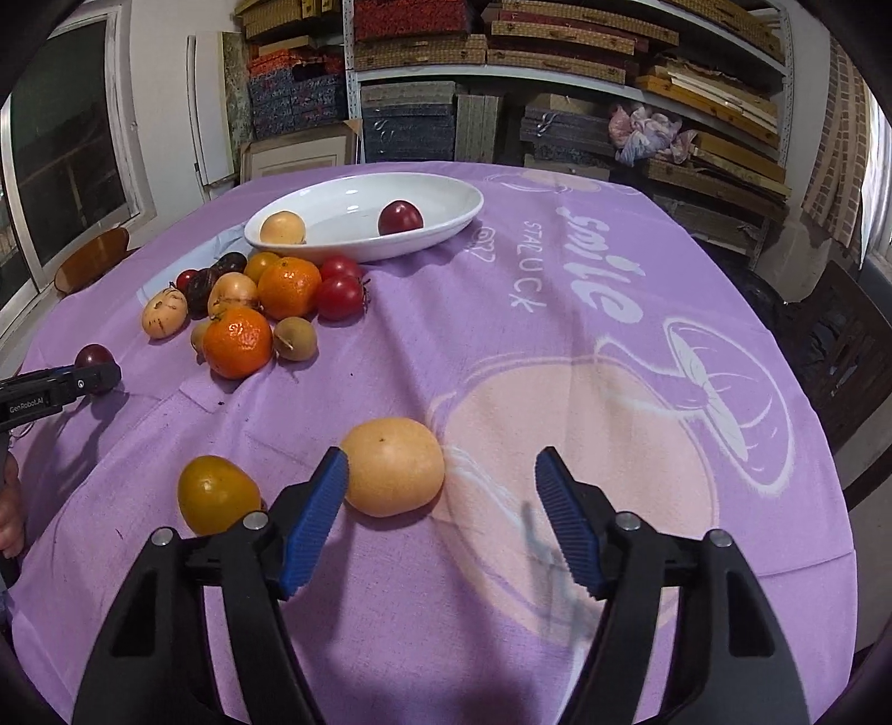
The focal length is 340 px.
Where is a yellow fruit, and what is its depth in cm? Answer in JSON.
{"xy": [397, 467], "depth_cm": 12.3}
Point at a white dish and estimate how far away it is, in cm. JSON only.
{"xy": [339, 212], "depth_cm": 38.4}
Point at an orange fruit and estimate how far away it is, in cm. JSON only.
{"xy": [289, 285], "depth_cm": 21.2}
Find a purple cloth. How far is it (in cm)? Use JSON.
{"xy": [574, 323], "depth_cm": 22.2}
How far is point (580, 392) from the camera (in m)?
0.184
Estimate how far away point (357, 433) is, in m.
0.135
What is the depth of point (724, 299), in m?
0.272
